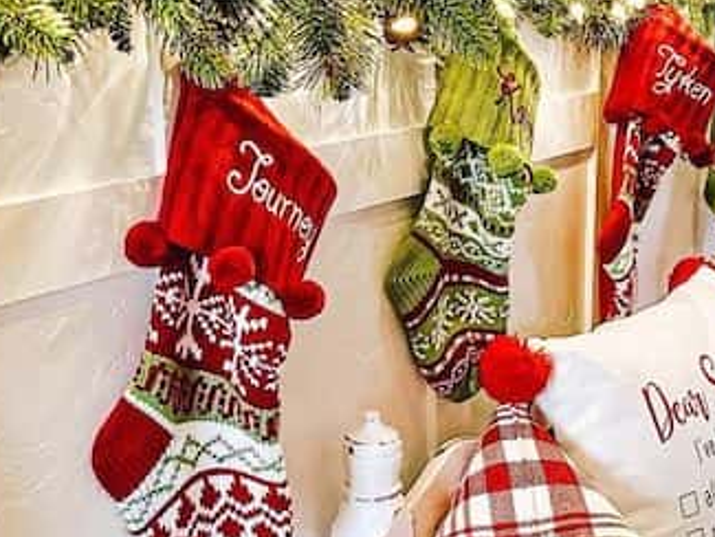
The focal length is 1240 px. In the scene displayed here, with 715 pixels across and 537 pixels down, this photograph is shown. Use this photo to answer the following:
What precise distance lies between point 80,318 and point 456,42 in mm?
433

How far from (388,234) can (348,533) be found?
32 centimetres

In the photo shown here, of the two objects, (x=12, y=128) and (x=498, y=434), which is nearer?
(x=12, y=128)

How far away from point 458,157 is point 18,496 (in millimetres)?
576

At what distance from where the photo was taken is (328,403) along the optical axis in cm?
128

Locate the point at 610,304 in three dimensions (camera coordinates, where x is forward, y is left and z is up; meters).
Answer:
(1.67, -0.34, -0.05)

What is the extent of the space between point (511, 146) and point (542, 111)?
0.24m

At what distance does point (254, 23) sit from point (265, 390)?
30 centimetres

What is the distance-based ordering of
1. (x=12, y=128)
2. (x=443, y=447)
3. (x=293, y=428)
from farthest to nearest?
1. (x=443, y=447)
2. (x=293, y=428)
3. (x=12, y=128)

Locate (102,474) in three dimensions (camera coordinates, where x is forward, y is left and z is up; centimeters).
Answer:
(103, 21, -17)

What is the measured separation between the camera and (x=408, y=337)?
1368 millimetres

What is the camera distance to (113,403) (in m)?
1.05

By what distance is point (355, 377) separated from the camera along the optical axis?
131cm

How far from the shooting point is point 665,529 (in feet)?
4.41

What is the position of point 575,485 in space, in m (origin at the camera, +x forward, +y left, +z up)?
(1.23, -0.22, -0.22)

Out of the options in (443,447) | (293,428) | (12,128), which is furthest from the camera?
(443,447)

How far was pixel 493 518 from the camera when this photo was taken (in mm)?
1218

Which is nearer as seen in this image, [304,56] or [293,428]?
[304,56]

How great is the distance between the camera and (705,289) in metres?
1.57

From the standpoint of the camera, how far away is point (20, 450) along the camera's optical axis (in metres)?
0.98

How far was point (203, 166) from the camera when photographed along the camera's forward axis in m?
1.01

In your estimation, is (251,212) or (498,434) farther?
(498,434)

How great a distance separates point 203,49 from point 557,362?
569mm
